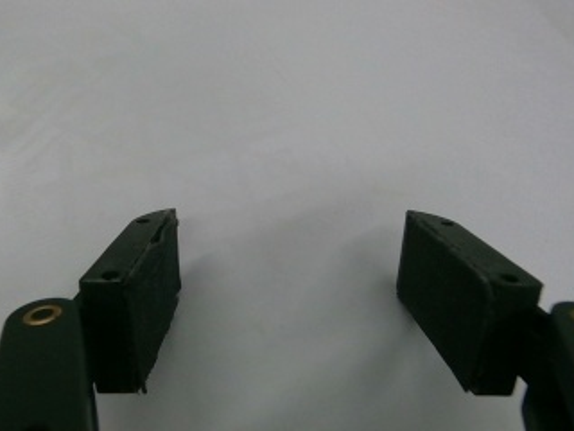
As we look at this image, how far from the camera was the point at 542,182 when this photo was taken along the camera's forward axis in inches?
5.69

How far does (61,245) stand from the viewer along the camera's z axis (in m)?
0.122

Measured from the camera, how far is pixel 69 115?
0.147 metres

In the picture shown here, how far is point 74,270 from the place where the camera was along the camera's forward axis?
0.118 m

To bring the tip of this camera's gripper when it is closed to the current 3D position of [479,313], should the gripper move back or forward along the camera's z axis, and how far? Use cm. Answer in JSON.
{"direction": "back", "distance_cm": 4.3}

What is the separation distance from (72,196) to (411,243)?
0.366 ft

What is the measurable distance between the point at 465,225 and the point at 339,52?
0.089m

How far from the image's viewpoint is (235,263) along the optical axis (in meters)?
0.124

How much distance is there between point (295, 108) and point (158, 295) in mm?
100

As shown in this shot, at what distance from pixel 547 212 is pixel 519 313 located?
0.088m

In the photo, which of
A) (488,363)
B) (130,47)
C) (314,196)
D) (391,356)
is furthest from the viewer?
(130,47)

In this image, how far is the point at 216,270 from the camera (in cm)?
12.2

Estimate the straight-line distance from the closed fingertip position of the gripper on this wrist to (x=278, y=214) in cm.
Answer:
2.1

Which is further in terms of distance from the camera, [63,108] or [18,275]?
[63,108]

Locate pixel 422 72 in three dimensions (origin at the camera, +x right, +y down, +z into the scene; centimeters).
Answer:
(5.6, -5.9, 16.6)

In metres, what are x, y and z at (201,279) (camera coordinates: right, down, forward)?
(-0.027, 0.020, 0.120)

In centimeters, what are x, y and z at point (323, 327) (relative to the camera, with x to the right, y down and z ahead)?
(1.1, 3.3, 11.6)

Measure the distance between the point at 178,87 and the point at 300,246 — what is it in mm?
85

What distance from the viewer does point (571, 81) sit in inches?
6.55

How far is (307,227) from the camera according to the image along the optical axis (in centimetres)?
13.1

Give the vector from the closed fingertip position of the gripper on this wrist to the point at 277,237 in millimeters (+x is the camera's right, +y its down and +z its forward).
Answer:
(-3, 0, 15)

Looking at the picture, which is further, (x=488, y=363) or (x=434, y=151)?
(x=434, y=151)

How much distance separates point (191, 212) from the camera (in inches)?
5.17

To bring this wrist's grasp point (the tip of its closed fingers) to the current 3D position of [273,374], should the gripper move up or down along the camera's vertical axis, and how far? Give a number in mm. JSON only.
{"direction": "down", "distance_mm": 37}

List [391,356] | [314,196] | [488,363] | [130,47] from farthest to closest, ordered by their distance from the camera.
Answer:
[130,47], [314,196], [391,356], [488,363]
